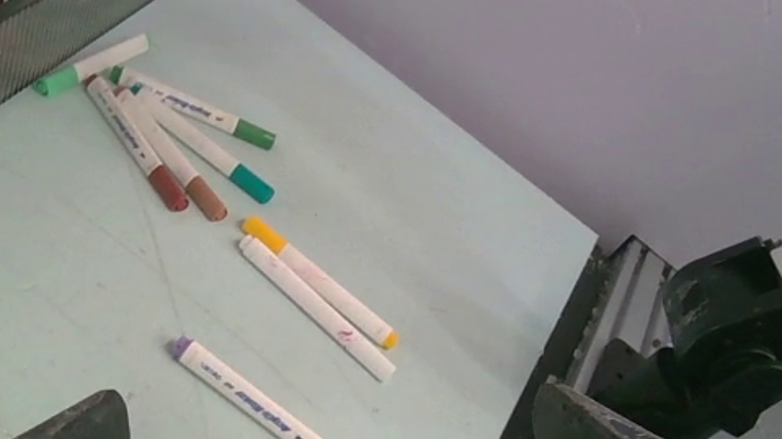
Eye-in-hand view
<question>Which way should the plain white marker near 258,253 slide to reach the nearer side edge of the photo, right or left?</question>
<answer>left</answer>
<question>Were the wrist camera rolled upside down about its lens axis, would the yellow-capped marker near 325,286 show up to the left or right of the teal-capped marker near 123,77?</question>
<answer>left</answer>
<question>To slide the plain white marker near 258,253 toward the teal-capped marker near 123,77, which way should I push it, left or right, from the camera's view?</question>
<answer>left</answer>
